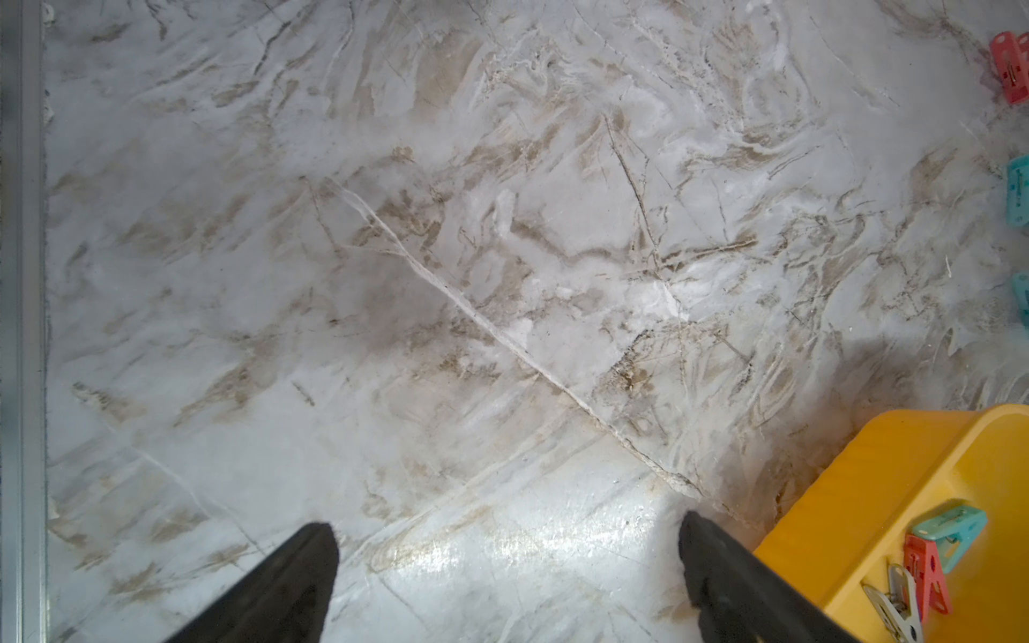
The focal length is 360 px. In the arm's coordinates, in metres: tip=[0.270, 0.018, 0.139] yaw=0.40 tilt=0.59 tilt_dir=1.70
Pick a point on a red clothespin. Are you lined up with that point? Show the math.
Red clothespin: pixel (923, 563)
Going straight down, the gripper lands at: (472, 446)
Error right in the image ≈ 0.319 m
Error up in the image ≈ -0.086 m
Image right, in the arm's axes = (cos(yaw), sin(yaw)) = (cos(0.40), sin(0.40)) = (0.921, 0.389)
Image up, in the arm's axes = (-sin(yaw), cos(yaw)) = (-0.389, 0.921)
Move = error right · image right + error up · image up = 0.319 · (0.921, 0.389) + (-0.086) · (-0.389, 0.921) = (0.327, 0.045) m
Target = tip + move = (0.270, 0.018) + (0.327, 0.045) = (0.597, 0.063) m
Distance to move = √(0.327² + 0.045²) = 0.330 m
Lined up (within 0.02 m)? 0.330 ≥ 0.02, so no
